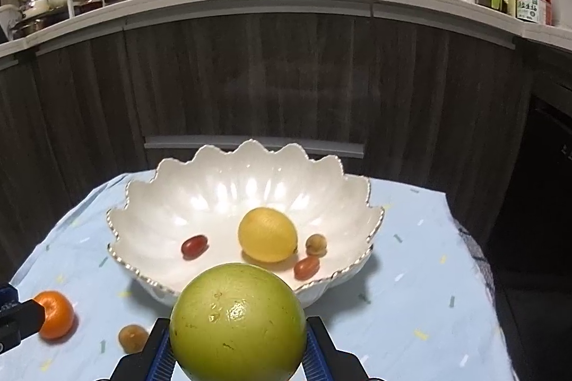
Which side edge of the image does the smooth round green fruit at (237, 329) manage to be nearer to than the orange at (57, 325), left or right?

right

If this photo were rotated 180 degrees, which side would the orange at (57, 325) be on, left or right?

right

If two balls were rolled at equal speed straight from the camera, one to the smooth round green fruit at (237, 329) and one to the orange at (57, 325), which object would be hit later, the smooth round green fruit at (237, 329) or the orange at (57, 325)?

the orange

